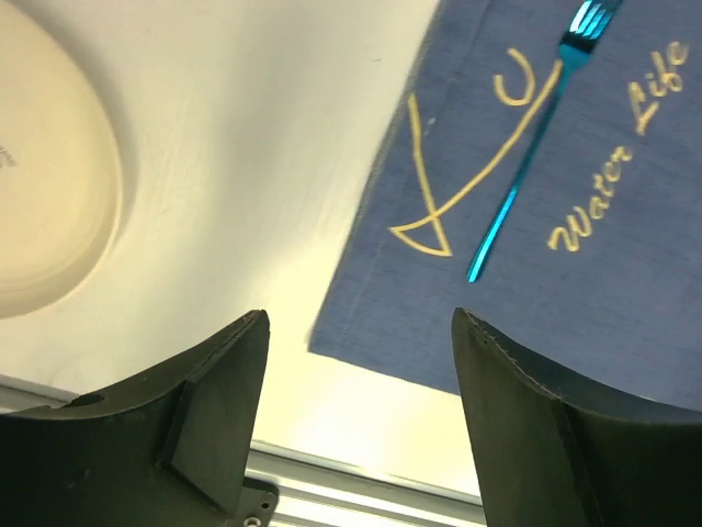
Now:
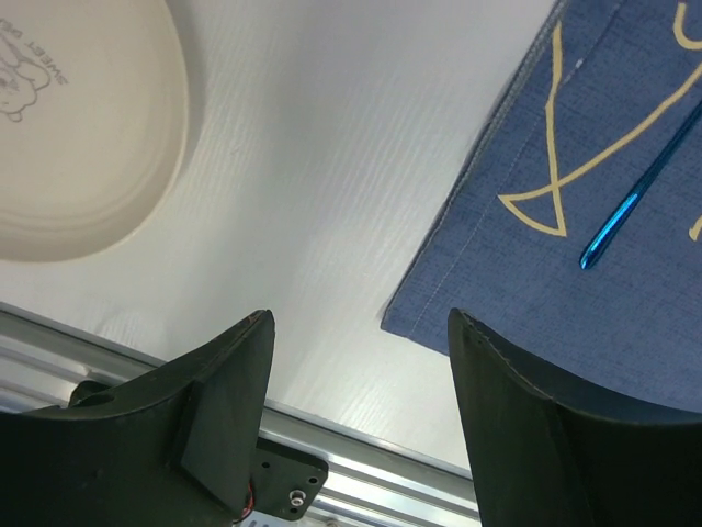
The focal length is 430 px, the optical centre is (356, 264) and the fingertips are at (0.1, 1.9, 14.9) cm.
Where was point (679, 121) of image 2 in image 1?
[519, 158]
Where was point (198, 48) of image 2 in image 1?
[128, 128]
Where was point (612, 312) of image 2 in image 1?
[503, 316]
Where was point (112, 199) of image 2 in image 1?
[59, 259]
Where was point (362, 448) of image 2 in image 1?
[309, 469]
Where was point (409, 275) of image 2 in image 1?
[327, 301]
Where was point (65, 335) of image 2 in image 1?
[17, 391]
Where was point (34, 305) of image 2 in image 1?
out of view
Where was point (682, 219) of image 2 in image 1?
[540, 233]
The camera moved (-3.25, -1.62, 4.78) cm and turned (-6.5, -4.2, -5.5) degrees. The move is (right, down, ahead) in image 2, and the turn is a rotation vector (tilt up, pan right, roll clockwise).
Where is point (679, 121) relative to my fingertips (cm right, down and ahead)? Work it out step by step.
In image 1: (519, 158)
Lens distortion: small
Without the rotation = (519, 158) rotated by (6.5, 4.2, 5.5) degrees = (575, 119)
Parallax in x = 575 − 679 = -104 px
Pixels from centre = 575 − 356 = 219 px
Depth = (focal length × move right − pixels from centre × move ahead) / parallax = (430 × (-3.25) − 219 × 4.78) / (-104) = (-1397.5 − 1046.82) / (-104) = -2444.32 / (-104) = 23.5 cm
Right of the camera ≈ 17.9 cm
Down from the camera ≈ -8.0 cm
From the fingertips = (right, down, depth) − fingertips = (17.9, -8.0, 23.5) − (0.1, 1.9, 14.9) = (17.8, -9.9, 8.6) cm
Would the fingertips close on that exact spot? no
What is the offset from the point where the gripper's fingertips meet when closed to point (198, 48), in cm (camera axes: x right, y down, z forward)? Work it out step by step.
In image 1: (128, 128)
Lens distortion: small
Without the rotation = (128, 128) rotated by (6.5, 4.2, 5.5) degrees = (174, 58)
Parallax in x = 174 − 198 = -24 px
Pixels from centre = 174 − 356 = -182 px
Depth = (focal length × move right − pixels from centre × move ahead) / parallax = (430 × (-3.25) − (-182) × 4.78) / (-24) = (-1397.5 − (-869.96)) / (-24) = -527.54 / (-24) = 22.0 cm
Right of the camera = (x − centre x) × depth / focal length = (198 − 356) × 22.0 / 430 = -8.1 cm
Down from the camera = (y − centre y) × depth / focal length = (48 − 264) × 22.0 / 430 = -11.1 cm
From the fingertips = (right, down, depth) − fingertips = (-8.1, -11.1, 22.0) − (0.1, 1.9, 14.9) = (-8.2, -13.0, 7.1) cm
Would the fingertips close on that exact spot? no
